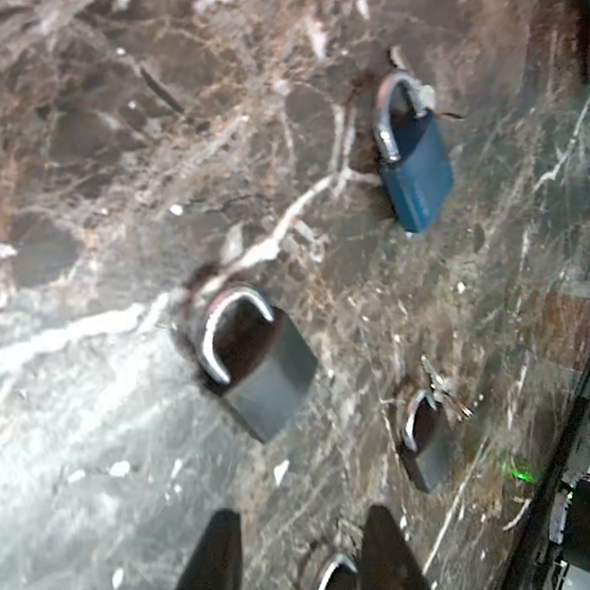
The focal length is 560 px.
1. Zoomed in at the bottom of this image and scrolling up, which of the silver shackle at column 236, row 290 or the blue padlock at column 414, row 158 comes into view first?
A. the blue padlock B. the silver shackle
B. the silver shackle
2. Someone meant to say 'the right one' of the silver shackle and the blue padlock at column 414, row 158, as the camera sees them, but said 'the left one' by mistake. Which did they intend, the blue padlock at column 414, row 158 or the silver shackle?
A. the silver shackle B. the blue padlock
B. the blue padlock
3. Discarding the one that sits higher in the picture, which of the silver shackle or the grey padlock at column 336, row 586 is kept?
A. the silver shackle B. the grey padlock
B. the grey padlock
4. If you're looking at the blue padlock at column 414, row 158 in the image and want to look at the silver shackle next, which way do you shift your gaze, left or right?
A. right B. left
B. left
